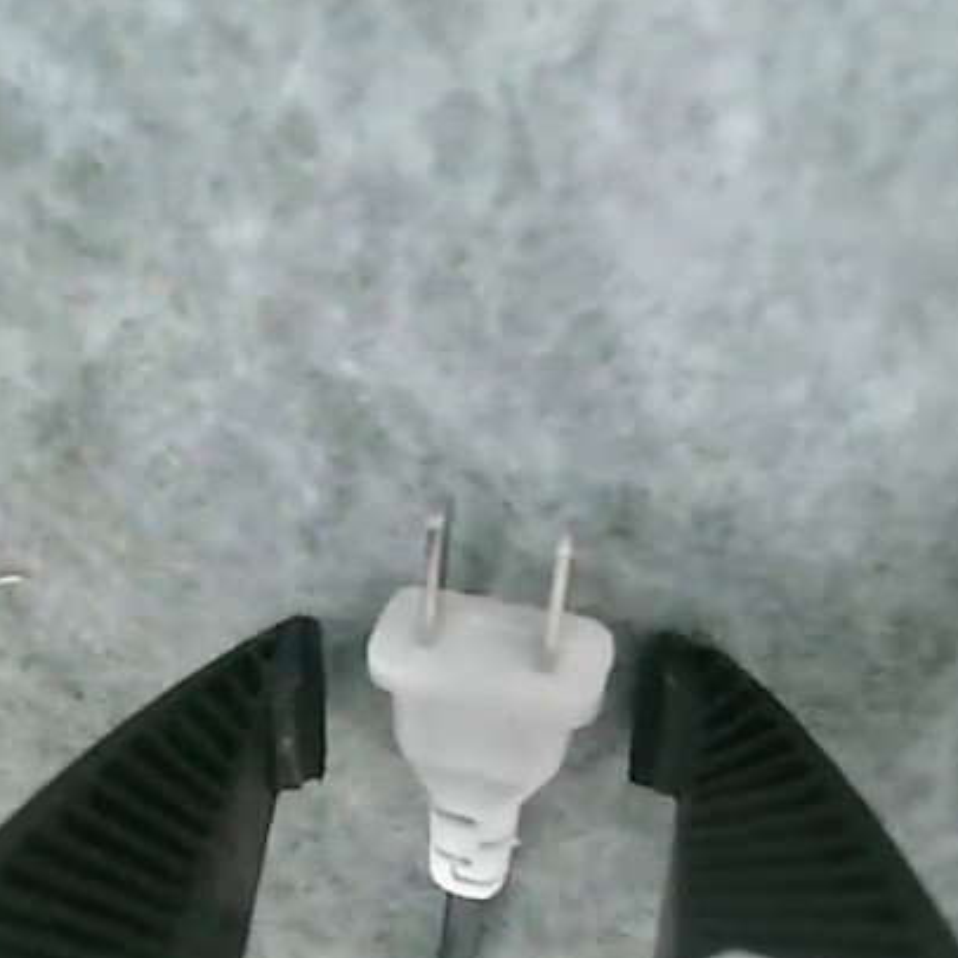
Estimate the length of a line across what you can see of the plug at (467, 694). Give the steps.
Actual size: about 2.6 cm
Edges: (367, 643), (567, 746)
Size in the image = sqrt((567 - 367)^2 + (746 - 643)^2) = 225 px
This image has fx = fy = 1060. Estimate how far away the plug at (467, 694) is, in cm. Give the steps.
Depth = focal length * actual size / size in the image = 1060 * 2.6 / 225 = 12.2 cm
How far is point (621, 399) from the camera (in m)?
0.112
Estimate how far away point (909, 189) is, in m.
0.099
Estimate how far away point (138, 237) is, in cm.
11.1
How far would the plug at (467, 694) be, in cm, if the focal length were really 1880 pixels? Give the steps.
Depth = focal length * actual size / size in the image = 1880 * 2.6 / 225 = 21.7 cm
